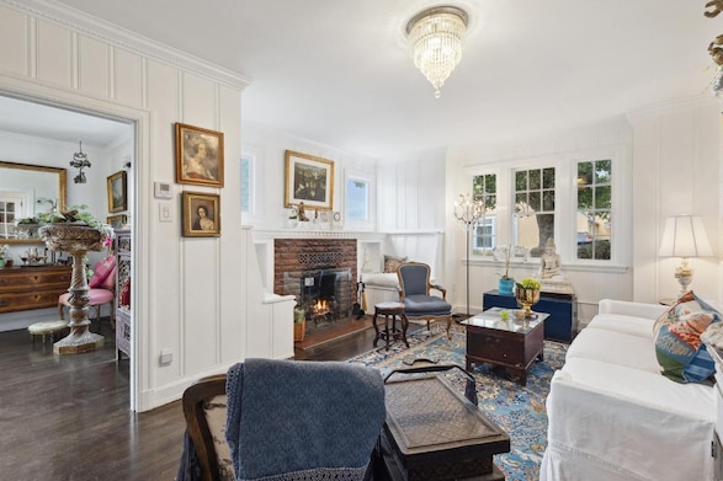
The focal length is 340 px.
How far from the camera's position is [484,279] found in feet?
17.7

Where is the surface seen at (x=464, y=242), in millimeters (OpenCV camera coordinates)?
(1670, 36, 5618)

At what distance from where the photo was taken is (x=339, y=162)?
5643 mm

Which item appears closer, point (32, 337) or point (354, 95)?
point (354, 95)

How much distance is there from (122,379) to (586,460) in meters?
3.48

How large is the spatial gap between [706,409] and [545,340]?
9.76ft

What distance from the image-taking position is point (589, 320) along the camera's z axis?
4.59 meters

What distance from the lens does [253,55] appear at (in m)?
2.71

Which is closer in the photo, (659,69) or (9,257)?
(659,69)

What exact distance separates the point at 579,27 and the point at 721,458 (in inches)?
98.2

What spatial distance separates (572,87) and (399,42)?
192 cm

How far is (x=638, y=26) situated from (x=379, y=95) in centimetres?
203

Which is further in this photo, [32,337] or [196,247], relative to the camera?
[32,337]

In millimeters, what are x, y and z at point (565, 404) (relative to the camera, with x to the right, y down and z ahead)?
(923, 741, 1577)

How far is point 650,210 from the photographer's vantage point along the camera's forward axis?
386 cm

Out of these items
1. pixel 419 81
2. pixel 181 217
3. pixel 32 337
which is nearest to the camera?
pixel 181 217

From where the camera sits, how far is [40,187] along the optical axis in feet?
15.8

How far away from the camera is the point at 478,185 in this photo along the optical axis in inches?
220

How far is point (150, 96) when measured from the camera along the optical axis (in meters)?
2.55

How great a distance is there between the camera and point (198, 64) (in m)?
2.75

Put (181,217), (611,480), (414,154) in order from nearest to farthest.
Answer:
(611,480), (181,217), (414,154)

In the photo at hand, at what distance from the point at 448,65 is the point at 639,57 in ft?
5.60

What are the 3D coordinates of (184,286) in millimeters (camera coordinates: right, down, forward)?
(-1412, 360, 2707)
